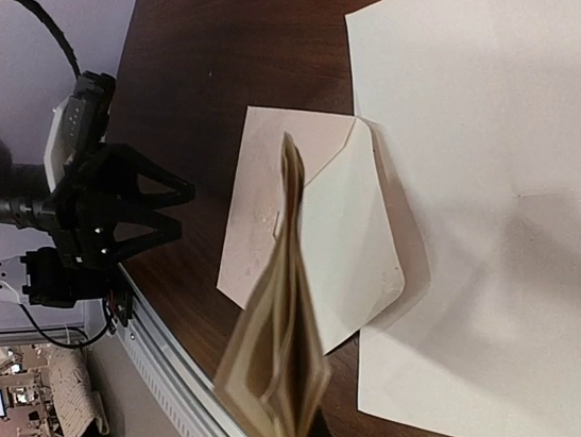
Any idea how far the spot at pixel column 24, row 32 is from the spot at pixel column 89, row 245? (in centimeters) About 53.5 cm, straight-line.
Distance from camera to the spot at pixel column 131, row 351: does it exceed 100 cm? Nope.
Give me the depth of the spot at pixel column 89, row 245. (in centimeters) 24.4 cm from the camera.
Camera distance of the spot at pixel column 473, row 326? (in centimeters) Roughly 15.8 cm from the viewpoint.
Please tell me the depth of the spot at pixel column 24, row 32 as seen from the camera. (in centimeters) Its depth is about 46.8 cm.
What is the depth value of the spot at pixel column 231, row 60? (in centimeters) Estimated at 30.7 cm.
